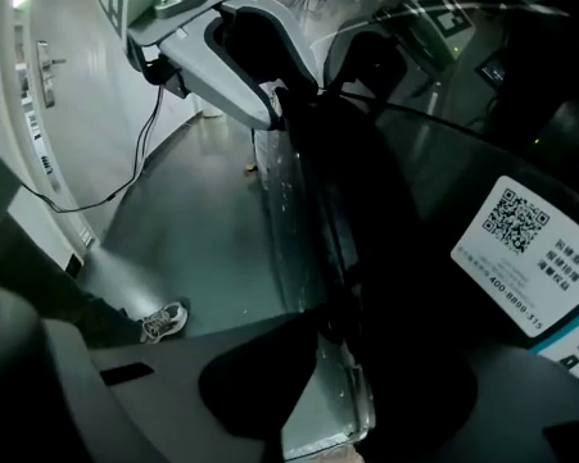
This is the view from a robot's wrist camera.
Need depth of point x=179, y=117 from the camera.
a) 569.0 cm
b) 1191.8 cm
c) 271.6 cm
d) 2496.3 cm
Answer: c)
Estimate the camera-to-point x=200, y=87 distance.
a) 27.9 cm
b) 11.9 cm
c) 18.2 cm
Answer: b)
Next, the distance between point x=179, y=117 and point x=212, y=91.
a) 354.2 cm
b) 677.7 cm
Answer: a)
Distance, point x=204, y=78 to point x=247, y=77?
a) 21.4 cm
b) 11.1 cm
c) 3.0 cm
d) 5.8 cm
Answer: c)
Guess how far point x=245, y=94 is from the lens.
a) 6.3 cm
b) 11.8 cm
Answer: b)
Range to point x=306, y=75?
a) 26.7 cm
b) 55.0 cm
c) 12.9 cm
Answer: c)
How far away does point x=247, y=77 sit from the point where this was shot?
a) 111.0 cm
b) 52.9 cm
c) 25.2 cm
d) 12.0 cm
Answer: d)
